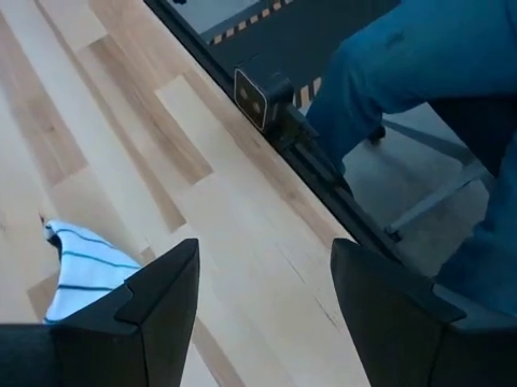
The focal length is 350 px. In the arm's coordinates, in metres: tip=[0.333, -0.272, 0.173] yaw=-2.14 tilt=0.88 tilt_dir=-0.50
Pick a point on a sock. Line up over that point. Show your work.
Sock: at (84, 282)
Going straight down, the gripper lands at: (268, 337)
Gap right in the image ≈ -0.117 m
Gap up in the image ≈ 0.027 m
Image right, in the arm's axes = (cos(yaw), sin(yaw)) = (cos(-2.14), sin(-2.14)) = (-0.539, -0.842)
Image up, in the arm's axes = (-sin(yaw), cos(yaw)) = (0.842, -0.539)
Move = gap right · image right + gap up · image up = -0.117 · (-0.539, -0.842) + 0.027 · (0.842, -0.539) = (0.086, 0.084) m
Target = tip + move = (0.333, -0.272) + (0.086, 0.084) = (0.419, -0.188) m
Length of the move = √(0.086² + 0.084²) = 0.120 m
Already lined up (within 0.02 m)? 0.120 ≥ 0.02, so no
